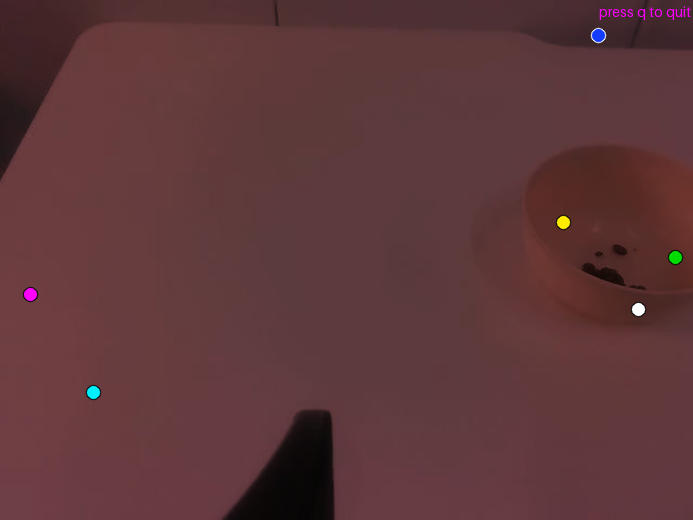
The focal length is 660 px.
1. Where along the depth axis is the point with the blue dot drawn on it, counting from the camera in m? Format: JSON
{"result_m": 0.744}
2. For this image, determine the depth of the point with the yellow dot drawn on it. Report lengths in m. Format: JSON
{"result_m": 0.525}
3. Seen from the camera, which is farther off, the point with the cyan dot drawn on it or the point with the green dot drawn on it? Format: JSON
{"result": "point with the green dot drawn on it"}
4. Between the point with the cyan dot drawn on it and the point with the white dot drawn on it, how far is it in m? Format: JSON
{"result_m": 0.357}
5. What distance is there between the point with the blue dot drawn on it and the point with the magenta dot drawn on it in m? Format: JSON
{"result_m": 0.633}
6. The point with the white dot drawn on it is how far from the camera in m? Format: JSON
{"result_m": 0.431}
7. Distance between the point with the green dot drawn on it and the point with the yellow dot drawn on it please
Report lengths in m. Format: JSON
{"result_m": 0.084}
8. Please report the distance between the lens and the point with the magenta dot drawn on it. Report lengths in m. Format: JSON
{"result_m": 0.488}
